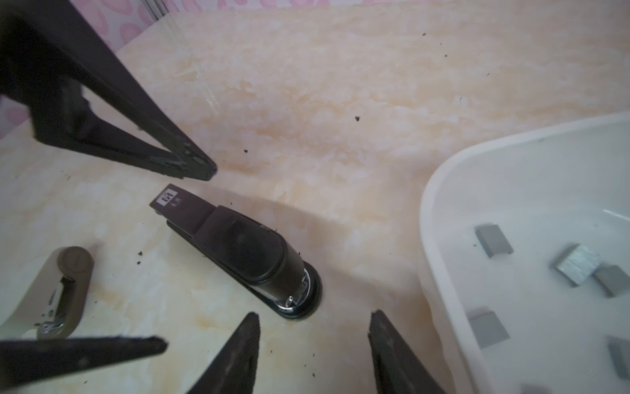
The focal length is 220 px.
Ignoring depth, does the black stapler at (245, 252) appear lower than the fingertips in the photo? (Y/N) N
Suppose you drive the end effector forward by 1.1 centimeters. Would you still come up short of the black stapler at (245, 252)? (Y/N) Y
